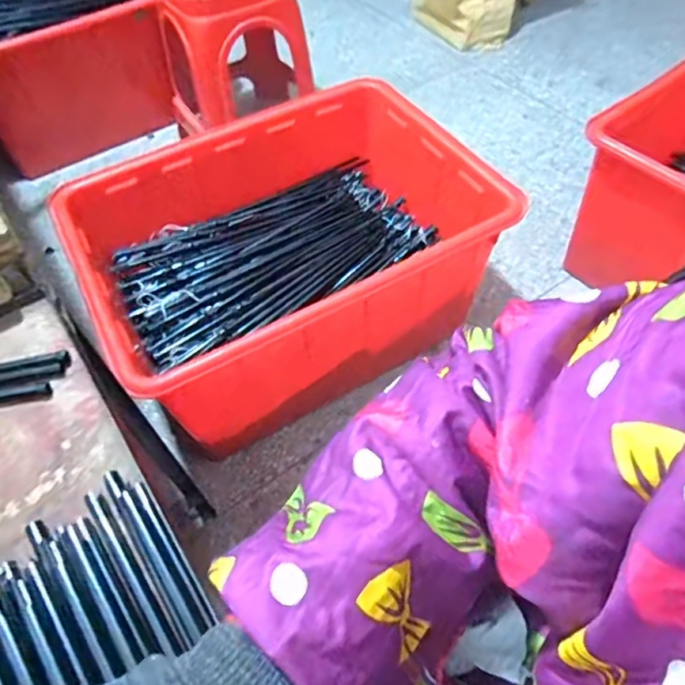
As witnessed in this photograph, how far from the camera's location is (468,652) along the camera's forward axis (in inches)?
13.65

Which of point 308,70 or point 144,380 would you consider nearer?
point 144,380

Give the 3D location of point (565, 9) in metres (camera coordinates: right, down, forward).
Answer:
(0.858, -1.281, 2.056)

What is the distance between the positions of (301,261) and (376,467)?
0.887 metres

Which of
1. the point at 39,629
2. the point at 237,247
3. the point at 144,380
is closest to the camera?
the point at 39,629

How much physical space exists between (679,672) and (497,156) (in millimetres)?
1619

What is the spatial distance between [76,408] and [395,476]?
29.9 centimetres

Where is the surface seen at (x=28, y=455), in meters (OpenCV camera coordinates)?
(-0.249, 0.089, 0.423)

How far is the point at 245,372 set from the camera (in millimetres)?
949

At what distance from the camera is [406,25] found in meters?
2.070

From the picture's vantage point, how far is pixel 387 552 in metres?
0.246

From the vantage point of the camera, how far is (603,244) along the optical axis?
1.217 meters

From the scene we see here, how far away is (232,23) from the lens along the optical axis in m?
1.327

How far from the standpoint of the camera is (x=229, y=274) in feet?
3.591

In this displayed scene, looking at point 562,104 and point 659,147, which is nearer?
point 659,147

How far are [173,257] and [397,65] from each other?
128.2cm

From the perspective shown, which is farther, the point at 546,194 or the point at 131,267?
the point at 546,194

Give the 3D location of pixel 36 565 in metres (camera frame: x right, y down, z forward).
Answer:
(-0.205, 0.150, 0.358)

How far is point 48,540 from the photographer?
0.371m

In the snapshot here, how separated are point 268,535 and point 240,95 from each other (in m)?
1.846

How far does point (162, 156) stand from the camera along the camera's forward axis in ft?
3.445

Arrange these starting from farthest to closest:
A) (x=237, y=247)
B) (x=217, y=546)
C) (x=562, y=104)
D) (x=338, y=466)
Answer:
1. (x=562, y=104)
2. (x=237, y=247)
3. (x=217, y=546)
4. (x=338, y=466)

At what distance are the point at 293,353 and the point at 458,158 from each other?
48.3 centimetres
